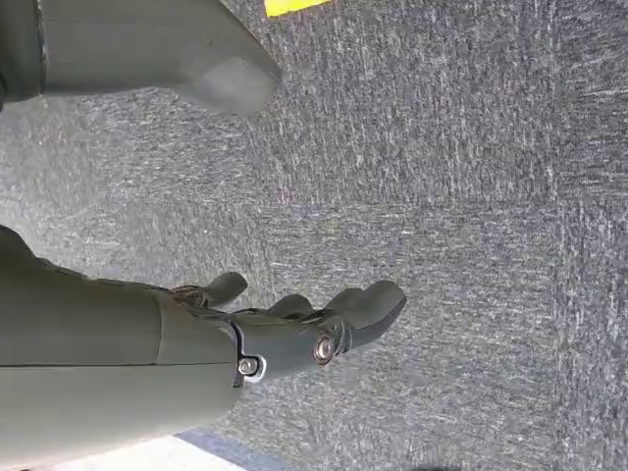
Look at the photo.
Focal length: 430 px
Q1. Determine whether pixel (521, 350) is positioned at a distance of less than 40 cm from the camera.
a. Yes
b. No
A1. b.

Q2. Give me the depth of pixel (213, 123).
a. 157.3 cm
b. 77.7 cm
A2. b.

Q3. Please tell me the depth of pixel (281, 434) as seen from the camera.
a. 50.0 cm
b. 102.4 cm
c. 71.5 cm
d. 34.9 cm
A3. b.

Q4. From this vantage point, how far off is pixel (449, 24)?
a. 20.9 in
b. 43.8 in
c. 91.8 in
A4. a.

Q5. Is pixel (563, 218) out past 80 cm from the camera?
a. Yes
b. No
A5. b.

